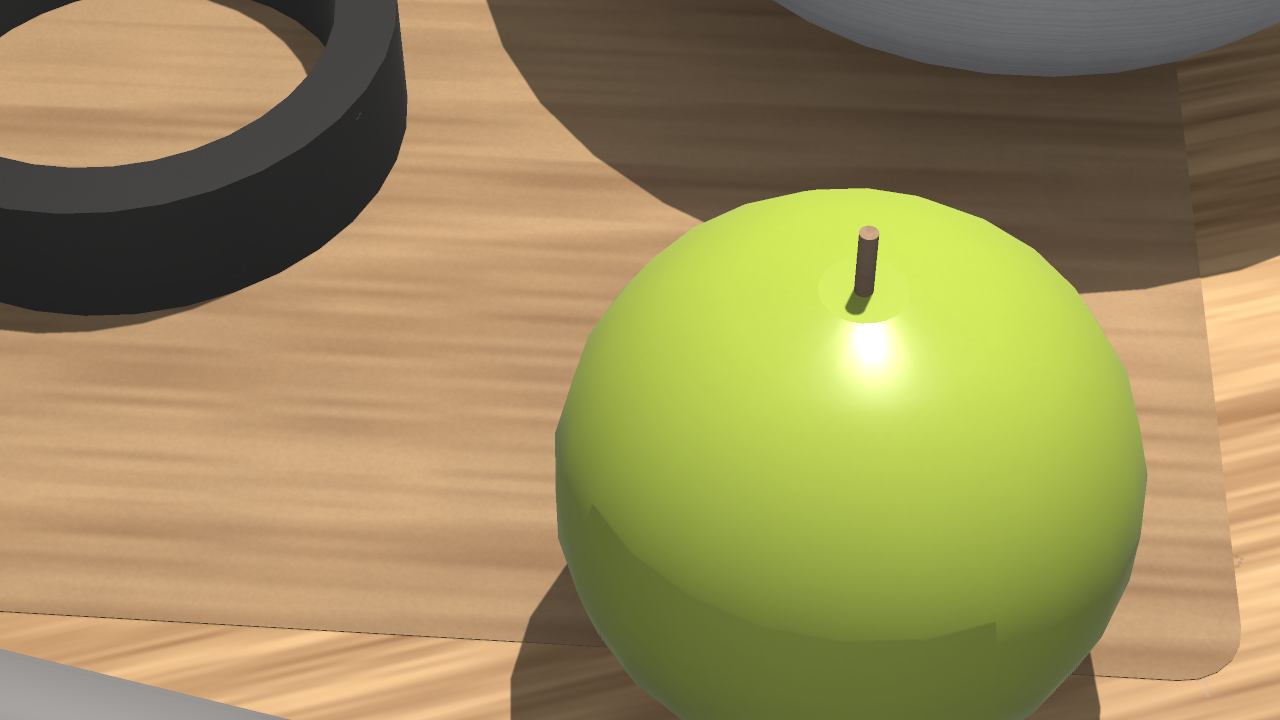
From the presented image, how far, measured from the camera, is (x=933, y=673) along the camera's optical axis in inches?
11.58

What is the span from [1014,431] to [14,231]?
17.8 cm

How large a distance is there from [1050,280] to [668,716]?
0.086 meters

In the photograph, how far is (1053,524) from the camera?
0.963 ft

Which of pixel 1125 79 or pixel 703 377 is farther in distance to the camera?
pixel 1125 79

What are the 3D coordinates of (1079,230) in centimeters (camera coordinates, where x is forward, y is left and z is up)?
(41.1, -7.6, 2.2)

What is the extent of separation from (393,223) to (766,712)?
14.4cm

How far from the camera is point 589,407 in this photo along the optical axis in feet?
1.016

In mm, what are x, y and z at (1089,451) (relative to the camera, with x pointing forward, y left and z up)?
(298, -57, -12)

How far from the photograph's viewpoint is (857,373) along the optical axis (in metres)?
0.291

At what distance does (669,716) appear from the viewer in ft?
1.130

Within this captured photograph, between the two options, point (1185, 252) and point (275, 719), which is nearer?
point (275, 719)

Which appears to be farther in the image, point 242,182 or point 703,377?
point 242,182

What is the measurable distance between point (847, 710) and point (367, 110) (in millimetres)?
155

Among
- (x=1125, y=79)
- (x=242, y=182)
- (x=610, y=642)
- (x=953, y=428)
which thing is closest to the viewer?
(x=953, y=428)

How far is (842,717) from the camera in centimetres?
29.8

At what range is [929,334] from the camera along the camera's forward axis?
295 millimetres

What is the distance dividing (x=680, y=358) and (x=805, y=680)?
43 mm

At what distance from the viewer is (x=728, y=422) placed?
29.2 cm

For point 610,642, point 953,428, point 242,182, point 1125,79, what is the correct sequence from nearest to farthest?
point 953,428
point 610,642
point 242,182
point 1125,79

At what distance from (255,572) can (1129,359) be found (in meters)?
0.146

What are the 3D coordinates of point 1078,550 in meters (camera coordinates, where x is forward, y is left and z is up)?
(0.297, -0.055, -0.024)

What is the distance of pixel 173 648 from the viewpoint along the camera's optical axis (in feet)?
1.158
